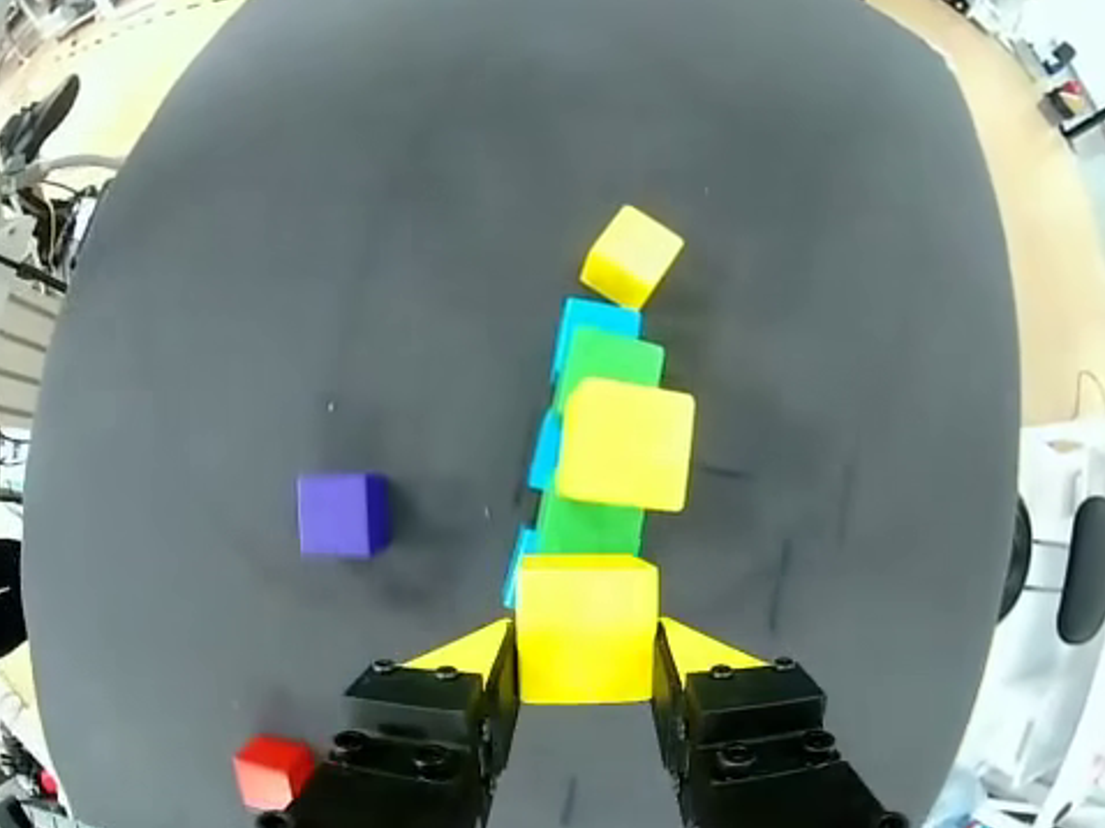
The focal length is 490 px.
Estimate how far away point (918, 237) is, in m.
0.259
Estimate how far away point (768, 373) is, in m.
0.227
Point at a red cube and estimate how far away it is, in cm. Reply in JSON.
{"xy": [271, 766], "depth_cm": 14.4}
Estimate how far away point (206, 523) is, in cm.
17.3
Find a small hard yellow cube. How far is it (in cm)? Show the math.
Pixel: (583, 604)
Endpoints: (516, 630), (655, 630)
Size in pixels = 655 - 516 = 139 px
Actual size ≈ 3.0 cm
Distance from the camera = focal length · actual size / size in pixels = 490 · 3.0 / 139 = 10.6 cm
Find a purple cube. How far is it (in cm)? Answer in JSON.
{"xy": [343, 505], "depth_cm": 16.0}
